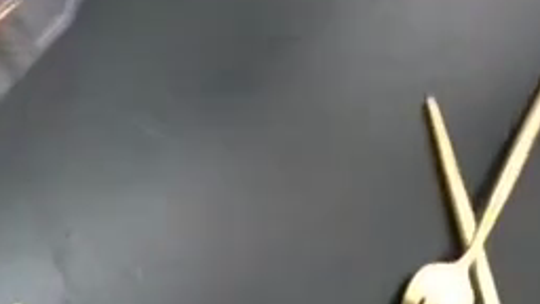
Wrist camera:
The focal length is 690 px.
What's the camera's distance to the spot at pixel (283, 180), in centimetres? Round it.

30 centimetres.

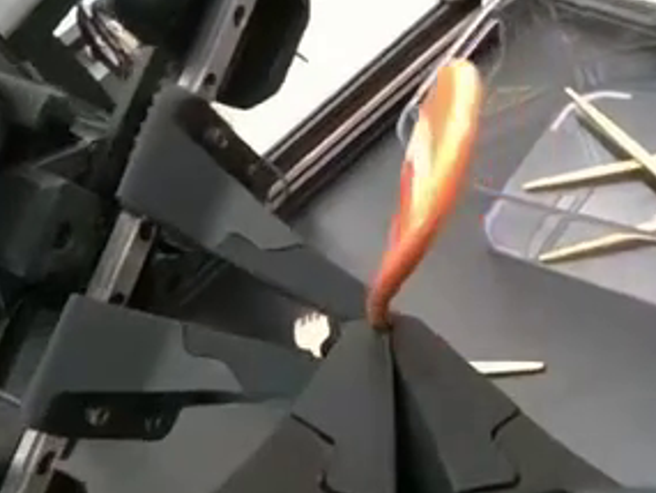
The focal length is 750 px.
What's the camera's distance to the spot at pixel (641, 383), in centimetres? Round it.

39 centimetres.

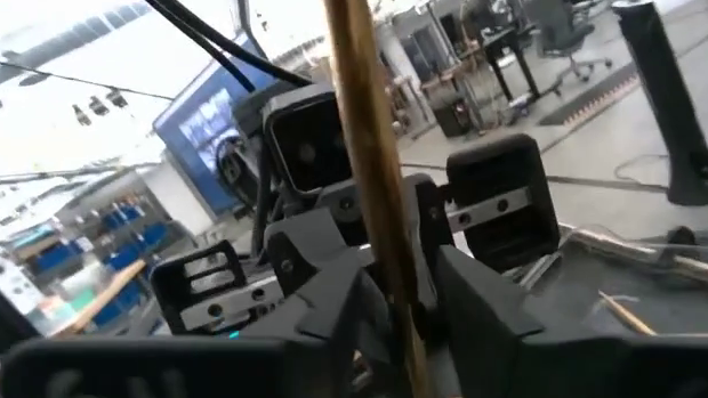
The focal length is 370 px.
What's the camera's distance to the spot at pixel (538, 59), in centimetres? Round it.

485 centimetres.

